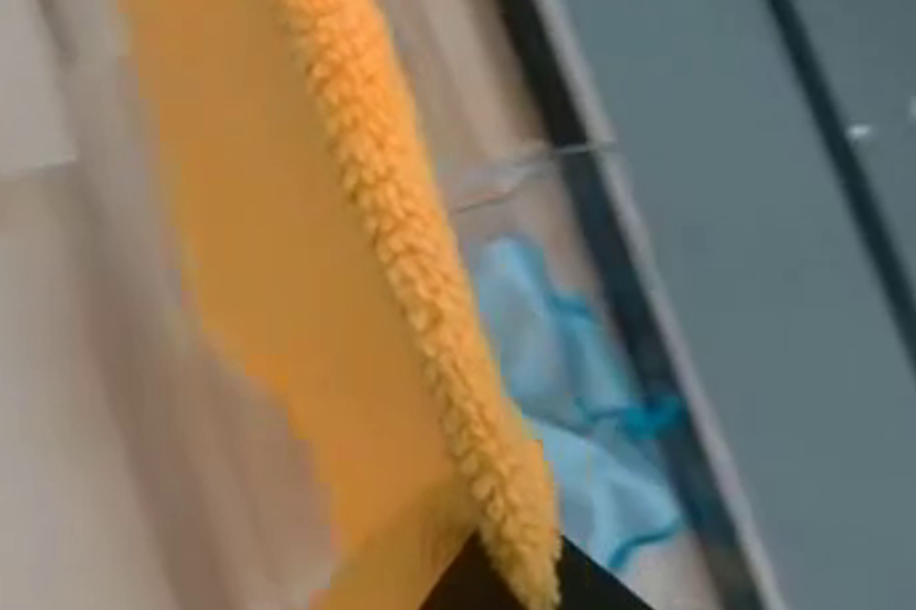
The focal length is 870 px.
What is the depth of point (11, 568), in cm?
40.3
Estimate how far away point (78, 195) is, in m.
0.438
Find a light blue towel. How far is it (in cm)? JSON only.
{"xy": [568, 382], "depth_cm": 44.6}
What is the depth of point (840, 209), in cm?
165.2
